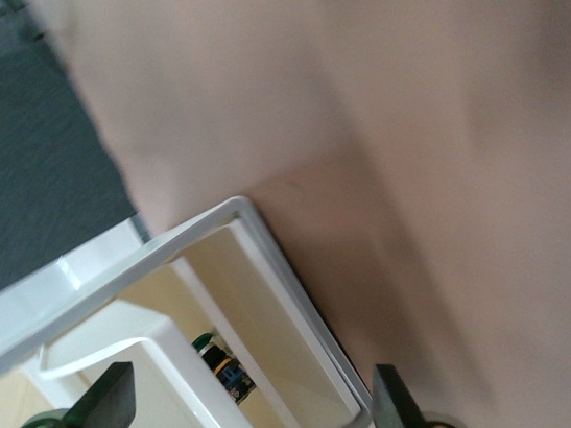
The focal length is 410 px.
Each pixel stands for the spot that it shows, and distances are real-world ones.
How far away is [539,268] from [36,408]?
1.224 feet

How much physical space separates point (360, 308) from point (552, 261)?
0.176 metres

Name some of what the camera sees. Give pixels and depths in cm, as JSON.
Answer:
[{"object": "open drawer", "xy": [286, 290], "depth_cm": 40.0}]

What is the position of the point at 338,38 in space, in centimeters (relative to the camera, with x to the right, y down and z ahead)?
(2.8, -9.3, 21.9)

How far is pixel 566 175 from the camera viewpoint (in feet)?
0.552

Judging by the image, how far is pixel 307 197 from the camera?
0.318 m

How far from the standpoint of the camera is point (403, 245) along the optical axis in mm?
264

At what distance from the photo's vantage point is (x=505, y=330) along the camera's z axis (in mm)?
235

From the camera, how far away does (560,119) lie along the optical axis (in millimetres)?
160

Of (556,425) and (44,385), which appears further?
(44,385)

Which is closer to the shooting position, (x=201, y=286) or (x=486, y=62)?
(x=486, y=62)

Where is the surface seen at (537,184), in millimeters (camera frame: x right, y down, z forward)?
(110, -13, 179)

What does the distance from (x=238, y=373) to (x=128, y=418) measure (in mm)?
277

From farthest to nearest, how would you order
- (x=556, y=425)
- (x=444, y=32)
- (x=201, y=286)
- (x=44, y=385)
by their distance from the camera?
(x=201, y=286), (x=44, y=385), (x=556, y=425), (x=444, y=32)

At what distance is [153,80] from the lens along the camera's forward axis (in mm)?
417

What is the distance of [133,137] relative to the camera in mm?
561

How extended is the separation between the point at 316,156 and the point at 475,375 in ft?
0.616

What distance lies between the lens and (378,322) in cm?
33.5
